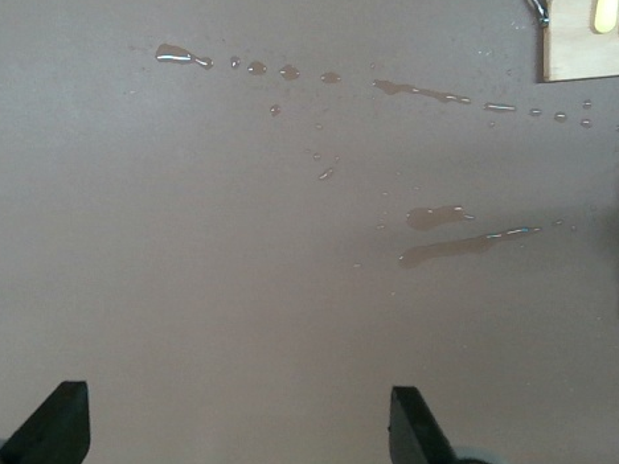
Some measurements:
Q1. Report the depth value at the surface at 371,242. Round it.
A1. About 0.62 meters.

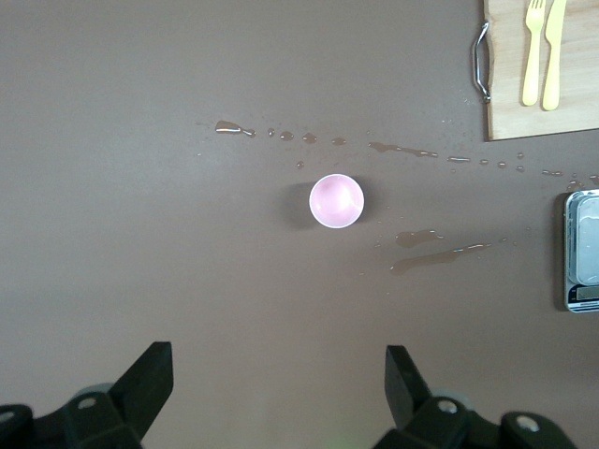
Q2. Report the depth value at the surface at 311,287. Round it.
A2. About 0.62 meters.

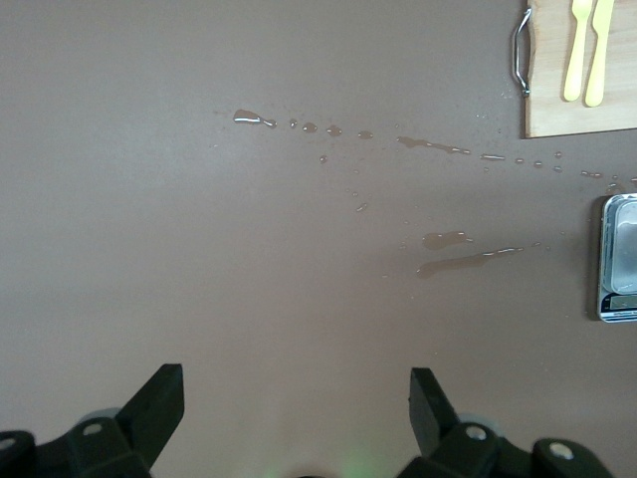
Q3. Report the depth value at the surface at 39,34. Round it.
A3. About 0.55 meters.

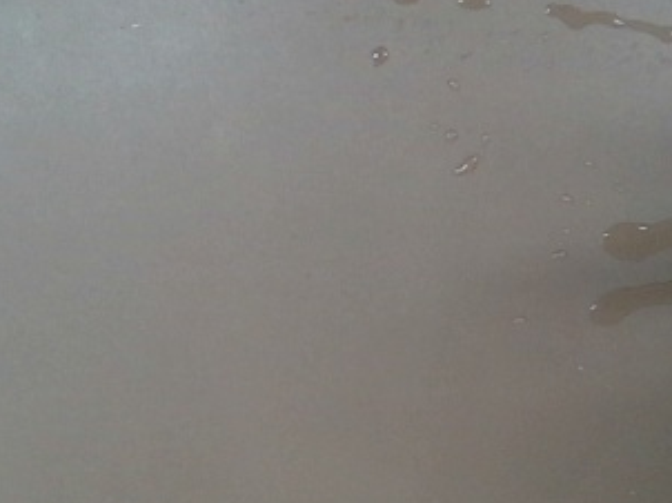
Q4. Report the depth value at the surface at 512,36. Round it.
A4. About 0.57 meters.

